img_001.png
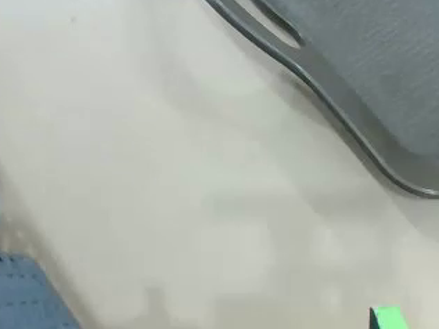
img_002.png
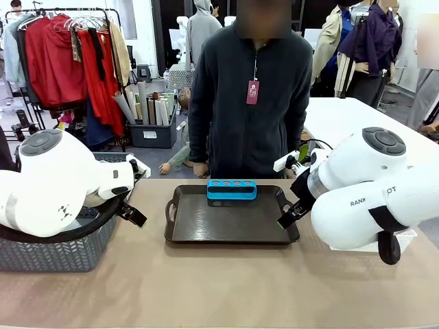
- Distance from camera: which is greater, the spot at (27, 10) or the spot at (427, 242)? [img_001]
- the spot at (27, 10)
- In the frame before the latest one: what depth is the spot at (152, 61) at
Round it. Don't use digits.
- eleven inches
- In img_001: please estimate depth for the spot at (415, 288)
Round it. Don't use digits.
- nine inches
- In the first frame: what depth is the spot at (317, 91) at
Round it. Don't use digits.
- nine inches
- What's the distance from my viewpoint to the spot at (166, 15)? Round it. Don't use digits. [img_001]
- eleven inches
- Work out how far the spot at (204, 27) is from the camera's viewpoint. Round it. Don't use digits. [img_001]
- ten inches
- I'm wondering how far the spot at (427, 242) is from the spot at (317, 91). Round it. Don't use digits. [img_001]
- four inches
